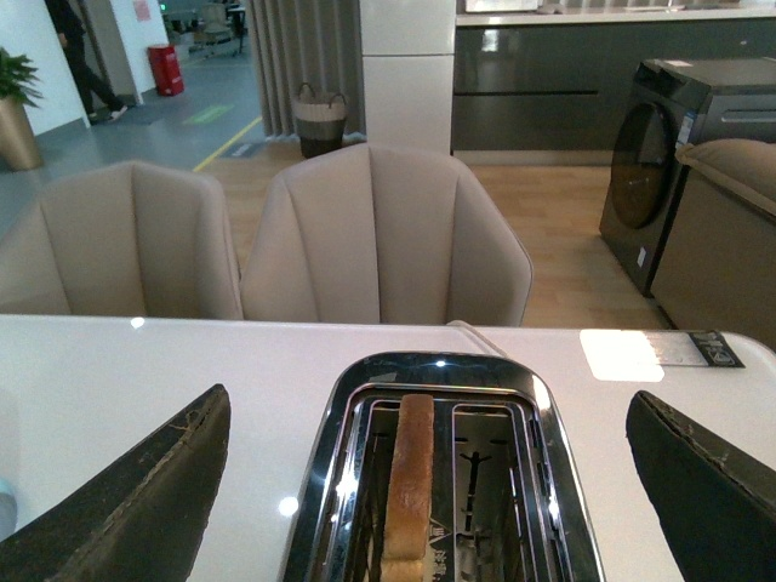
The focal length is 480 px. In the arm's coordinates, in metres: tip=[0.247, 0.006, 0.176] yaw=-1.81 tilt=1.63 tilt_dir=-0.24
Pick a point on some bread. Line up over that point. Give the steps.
Bread: pixel (409, 480)
Spot straight below the gripper: below the image
Gap right in the image ≈ -0.002 m
Gap up in the image ≈ 0.072 m
Image right, in the arm's axes = (cos(yaw), sin(yaw)) = (cos(-1.81), sin(-1.81)) = (-0.237, -0.972)
Image up, in the arm's axes = (-sin(yaw), cos(yaw)) = (0.972, -0.237)
Move = gap right × image right + gap up × image up = -0.002 × (-0.237, -0.972) + 0.072 × (0.972, -0.237) = (0.070, -0.015) m
Goal = tip + move = (0.247, 0.006) + (0.070, -0.015) = (0.317, -0.009) m
Distance to move = √(0.070² + (-0.015)²) = 0.072 m
Already lined up (within 0.02 m)? 0.072 ≥ 0.02, so no
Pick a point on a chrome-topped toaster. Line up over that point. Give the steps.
Chrome-topped toaster: pixel (440, 377)
Spot straight below the gripper: below the image
Gap right in the image ≈ 0.024 m
Gap up in the image ≈ 0.186 m
Image right, in the arm's axes = (cos(yaw), sin(yaw)) = (cos(-1.81), sin(-1.81)) = (-0.237, -0.972)
Image up, in the arm's axes = (-sin(yaw), cos(yaw)) = (0.972, -0.237)
Move = gap right × image right + gap up × image up = 0.024 × (-0.237, -0.972) + 0.186 × (0.972, -0.237) = (0.175, -0.067) m
Goal = tip + move = (0.247, 0.006) + (0.175, -0.067) = (0.422, -0.061) m
Distance to move = √(0.175² + (-0.067)²) = 0.187 m
Already lined up (within 0.02 m)? 0.187 ≥ 0.02, so no
